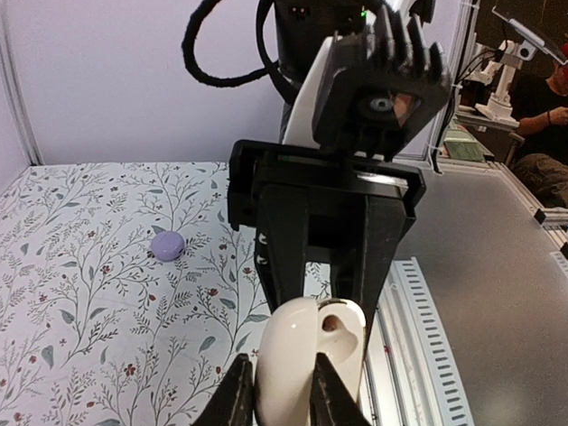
- What distance separates the point at 447,108 from the camera? Round it.
- 0.60 m.
- What distance separates the point at 91,285 from the camera? Round it.
- 0.36 m.
- What distance separates the point at 457,90 from the camera? Round it.
- 0.56 m.
- What distance separates the point at 134,147 from the camera? Round it.
- 0.65 m.
- What distance separates the point at 216,365 from the camera? Round it.
- 0.30 m.
- What distance separates the point at 72,375 from the camera? Round it.
- 0.26 m.
- For this image, determine the depth of the point at 455,381. Round it.
- 0.28 m.
